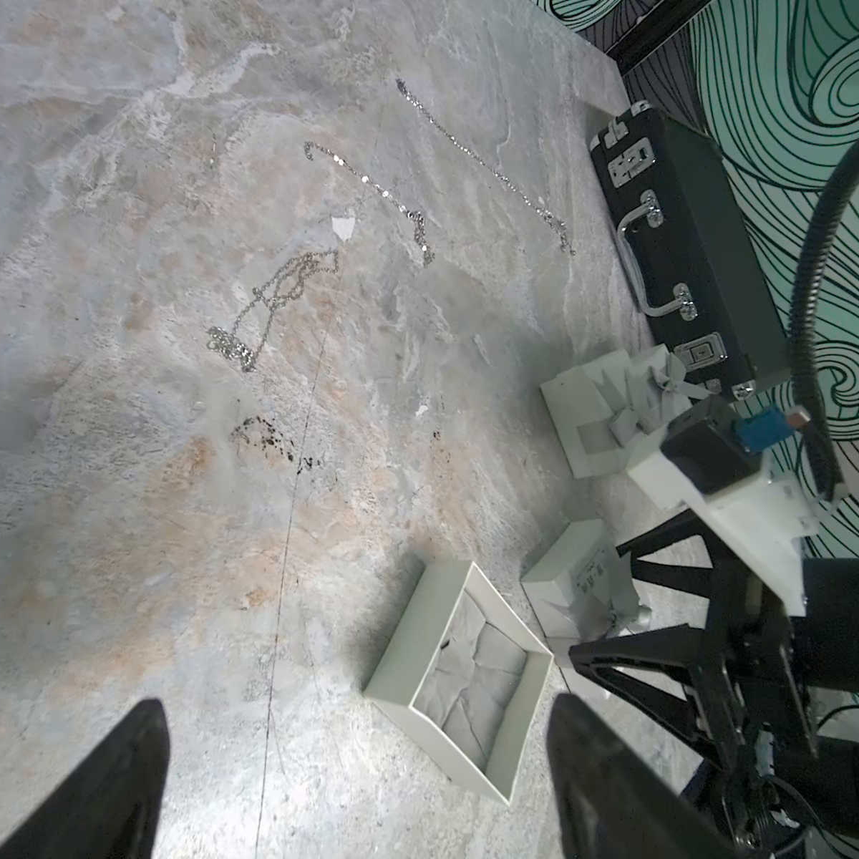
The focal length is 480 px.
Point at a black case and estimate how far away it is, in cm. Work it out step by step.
Location: (650, 153)
Opposite edges: (637, 103), (741, 398)
Apparent size = √((741 − 637)² + (398 − 103)²) = 313 px
True size ≈ 28.8 cm
Depth = focal length × true size ÷ apparent size = 480 × 28.8 ÷ 313 = 44.2 cm
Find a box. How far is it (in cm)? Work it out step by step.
Location: (449, 577)
Opposite edges: (431, 757), (507, 605)
Apparent size = √((507 − 431)² + (757 − 605)²) = 170 px
True size ≈ 8.1 cm
Depth = focal length × true size ÷ apparent size = 480 × 8.1 ÷ 170 = 22.9 cm
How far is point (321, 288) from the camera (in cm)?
26.5
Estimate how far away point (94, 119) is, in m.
0.21
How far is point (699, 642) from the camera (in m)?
0.23
